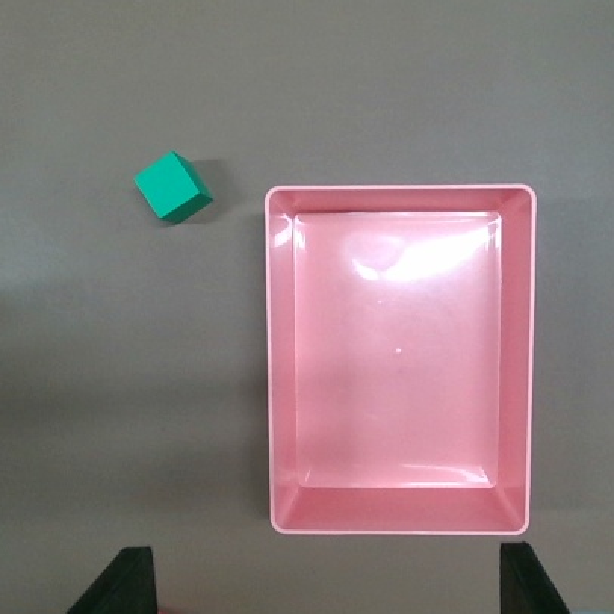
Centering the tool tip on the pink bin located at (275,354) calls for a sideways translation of 7.2cm to the left.
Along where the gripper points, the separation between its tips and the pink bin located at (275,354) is 40.0cm.
